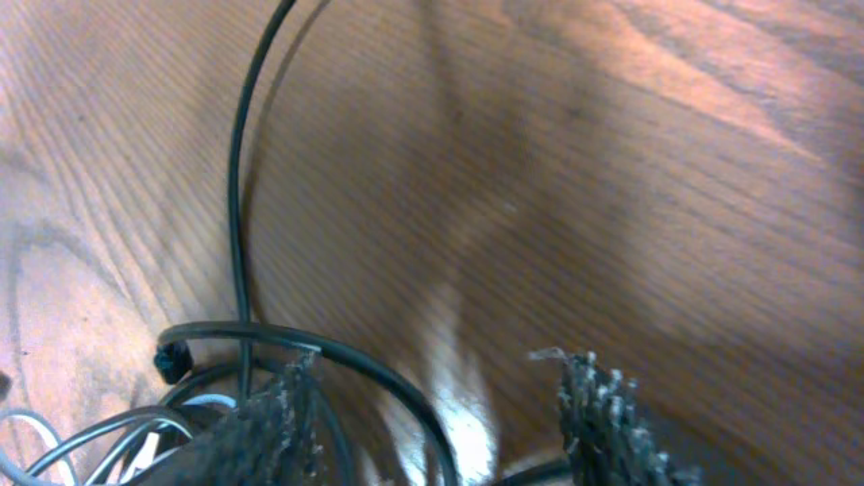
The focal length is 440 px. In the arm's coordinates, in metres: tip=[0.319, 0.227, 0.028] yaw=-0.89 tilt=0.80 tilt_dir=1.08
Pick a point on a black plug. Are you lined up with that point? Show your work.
Black plug: pixel (172, 359)
Where the gripper would land if lowered straight down: (473, 395)
Error right in the picture ≈ -0.120 m
Error up in the picture ≈ 0.009 m
Picture right, in the arm's axes = (cos(yaw), sin(yaw)) = (cos(-0.89), sin(-0.89)) = (0.629, -0.777)
Picture up, in the arm's axes = (-sin(yaw), cos(yaw)) = (0.777, 0.629)
Move = error right × picture right + error up × picture up = -0.120 × (0.629, -0.777) + 0.009 × (0.777, 0.629) = (-0.068, 0.099) m
Goal = tip + move = (0.319, 0.227) + (-0.068, 0.099) = (0.251, 0.326) m
Distance to move = √((-0.068)² + 0.099²) = 0.120 m
Lined up (within 0.02 m)? 0.120 ≥ 0.02, so no
